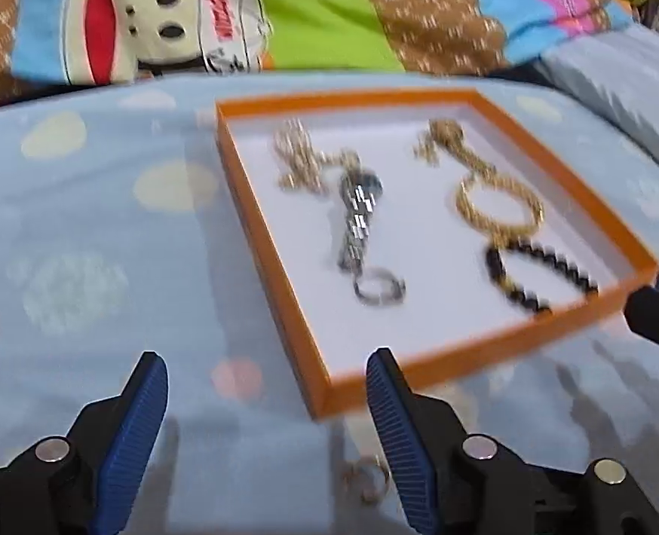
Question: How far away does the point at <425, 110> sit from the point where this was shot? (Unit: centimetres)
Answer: Roughly 33.6 cm

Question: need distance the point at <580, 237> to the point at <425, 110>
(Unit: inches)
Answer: Roughly 5.9 in

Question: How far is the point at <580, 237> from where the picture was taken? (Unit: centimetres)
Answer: Roughly 27.0 cm

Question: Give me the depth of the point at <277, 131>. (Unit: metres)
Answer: Roughly 0.298 m

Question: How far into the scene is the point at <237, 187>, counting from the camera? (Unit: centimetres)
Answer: Roughly 24.9 cm

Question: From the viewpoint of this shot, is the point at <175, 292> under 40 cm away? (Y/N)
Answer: Y

